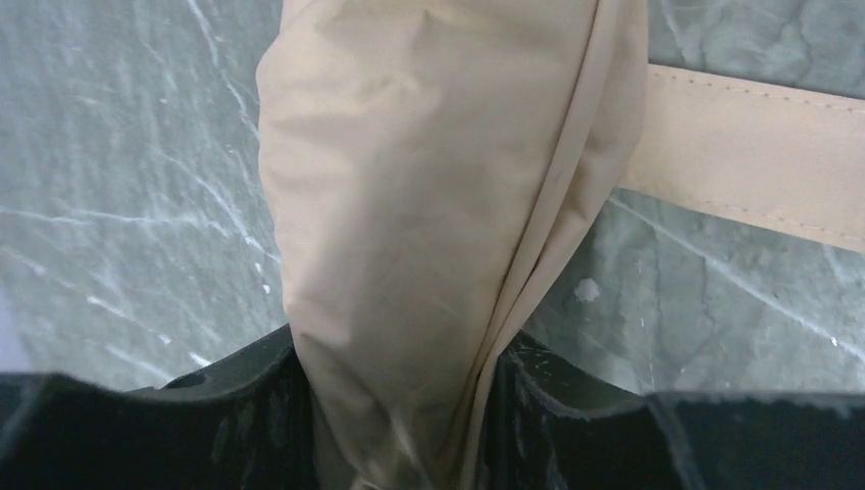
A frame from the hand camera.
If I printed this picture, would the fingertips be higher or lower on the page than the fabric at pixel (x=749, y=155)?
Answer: The fingertips are lower in the picture.
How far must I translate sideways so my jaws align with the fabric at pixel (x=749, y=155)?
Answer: The lateral move that lines the hand up with the fabric at pixel (x=749, y=155) is 8.1 cm to the right.
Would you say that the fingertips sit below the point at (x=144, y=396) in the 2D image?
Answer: No.
